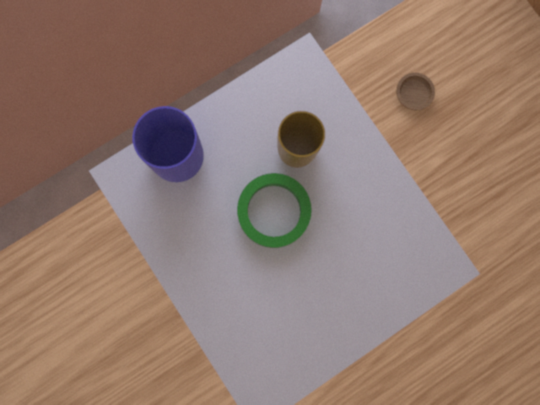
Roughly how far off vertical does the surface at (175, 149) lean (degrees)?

90 deg

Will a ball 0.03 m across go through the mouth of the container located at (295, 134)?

Yep

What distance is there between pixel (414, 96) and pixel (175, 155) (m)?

0.37 m

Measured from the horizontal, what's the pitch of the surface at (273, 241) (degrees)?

0 deg

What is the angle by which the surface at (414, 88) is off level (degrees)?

0 deg

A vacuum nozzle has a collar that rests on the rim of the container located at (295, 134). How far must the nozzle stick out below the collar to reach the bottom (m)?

0.08 m

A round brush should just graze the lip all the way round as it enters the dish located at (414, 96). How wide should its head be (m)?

0.05 m

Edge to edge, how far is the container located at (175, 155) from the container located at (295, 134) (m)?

0.11 m

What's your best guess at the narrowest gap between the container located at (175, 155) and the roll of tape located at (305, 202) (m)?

0.07 m

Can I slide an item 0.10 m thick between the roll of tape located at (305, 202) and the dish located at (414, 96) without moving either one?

Yep

